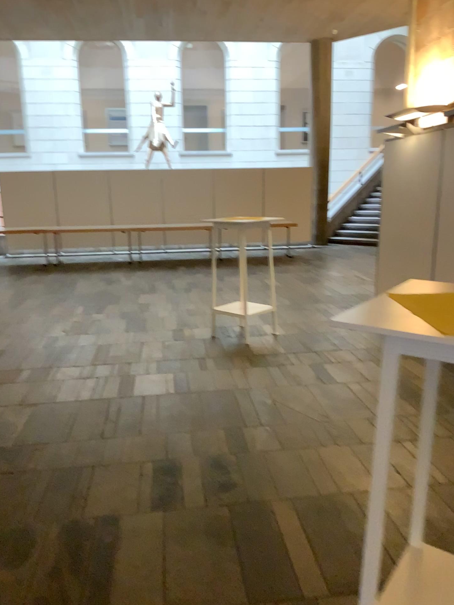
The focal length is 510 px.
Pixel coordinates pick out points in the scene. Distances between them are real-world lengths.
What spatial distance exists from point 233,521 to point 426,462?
41.3 inches

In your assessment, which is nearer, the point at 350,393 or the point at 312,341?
the point at 350,393

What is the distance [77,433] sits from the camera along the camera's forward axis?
3140 mm

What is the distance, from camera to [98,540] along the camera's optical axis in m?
2.19

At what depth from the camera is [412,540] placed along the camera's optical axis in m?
1.65

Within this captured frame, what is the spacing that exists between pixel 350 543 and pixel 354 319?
56.0 inches

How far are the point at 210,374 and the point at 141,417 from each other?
89cm

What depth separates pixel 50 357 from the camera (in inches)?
179

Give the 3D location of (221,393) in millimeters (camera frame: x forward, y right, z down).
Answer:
(3725, -37, 668)

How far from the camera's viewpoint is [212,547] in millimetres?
2135

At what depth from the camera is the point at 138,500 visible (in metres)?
2.46

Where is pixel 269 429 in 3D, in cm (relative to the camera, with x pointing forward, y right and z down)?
(316, 26, 79)

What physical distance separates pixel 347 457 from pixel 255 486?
0.58 m

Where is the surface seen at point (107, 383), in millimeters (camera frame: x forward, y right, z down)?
(3941, -925, 633)

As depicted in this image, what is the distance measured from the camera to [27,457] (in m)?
2.88

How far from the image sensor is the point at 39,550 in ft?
7.02

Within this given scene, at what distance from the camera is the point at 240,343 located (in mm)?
4810

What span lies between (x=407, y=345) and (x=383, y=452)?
33cm

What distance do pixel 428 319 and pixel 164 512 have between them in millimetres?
1713
